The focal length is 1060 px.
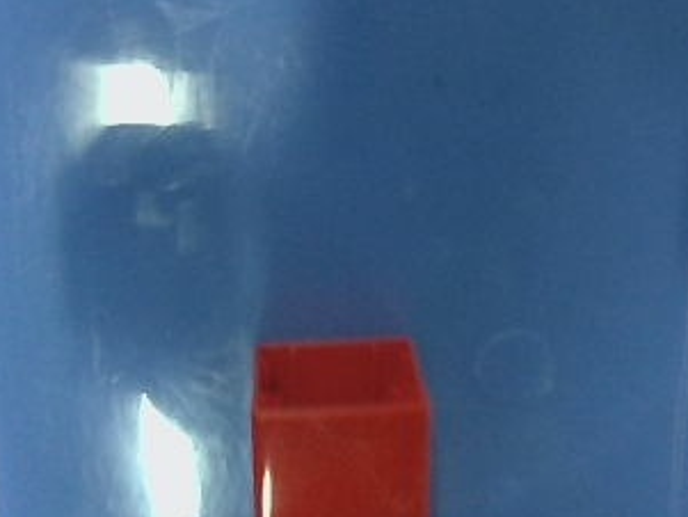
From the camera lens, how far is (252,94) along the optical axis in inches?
7.85

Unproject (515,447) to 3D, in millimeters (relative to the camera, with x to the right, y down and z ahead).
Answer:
(37, 41, 228)

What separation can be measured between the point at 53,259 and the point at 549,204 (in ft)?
0.322

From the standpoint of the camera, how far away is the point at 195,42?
195 mm

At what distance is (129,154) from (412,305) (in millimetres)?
64

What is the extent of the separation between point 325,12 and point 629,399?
104mm

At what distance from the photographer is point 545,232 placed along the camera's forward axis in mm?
213

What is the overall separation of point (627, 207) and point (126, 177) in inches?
3.90

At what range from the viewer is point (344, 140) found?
20.4 cm

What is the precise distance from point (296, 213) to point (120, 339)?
0.044 meters

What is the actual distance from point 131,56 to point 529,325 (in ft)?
0.315

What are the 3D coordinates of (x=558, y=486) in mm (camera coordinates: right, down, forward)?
(47, 50, 231)

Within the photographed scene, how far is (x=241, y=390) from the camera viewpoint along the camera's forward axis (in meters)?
0.218

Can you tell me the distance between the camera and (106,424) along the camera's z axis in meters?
0.218

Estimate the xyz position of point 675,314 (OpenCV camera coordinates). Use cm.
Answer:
(6.9, 1.2, 22.0)

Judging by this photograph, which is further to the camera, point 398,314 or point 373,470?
point 398,314

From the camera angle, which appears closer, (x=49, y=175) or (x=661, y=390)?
(x=49, y=175)

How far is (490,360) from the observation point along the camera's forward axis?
0.724 ft

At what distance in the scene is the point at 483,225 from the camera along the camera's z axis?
0.693 ft

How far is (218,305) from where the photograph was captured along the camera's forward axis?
212 mm

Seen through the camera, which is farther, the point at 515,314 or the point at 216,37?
the point at 515,314
